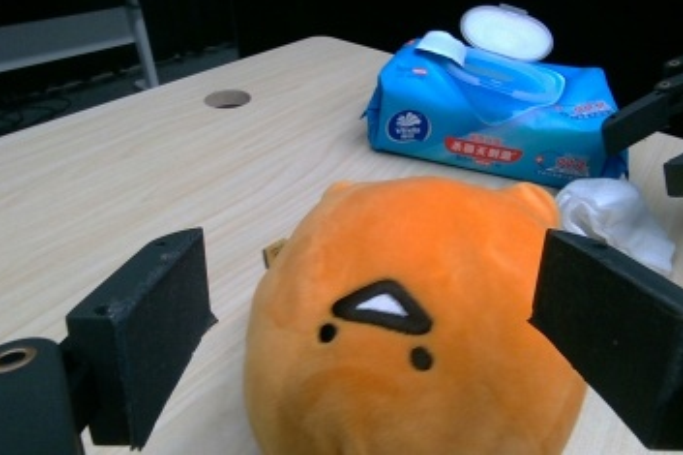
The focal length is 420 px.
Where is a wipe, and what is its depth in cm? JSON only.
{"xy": [606, 215], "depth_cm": 26.4}
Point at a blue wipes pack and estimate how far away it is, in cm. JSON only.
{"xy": [478, 109], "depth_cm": 32.6}
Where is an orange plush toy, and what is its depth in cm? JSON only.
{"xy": [405, 364], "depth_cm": 11.6}
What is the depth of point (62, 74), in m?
2.038
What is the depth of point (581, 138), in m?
0.312
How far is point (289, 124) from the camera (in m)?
0.414
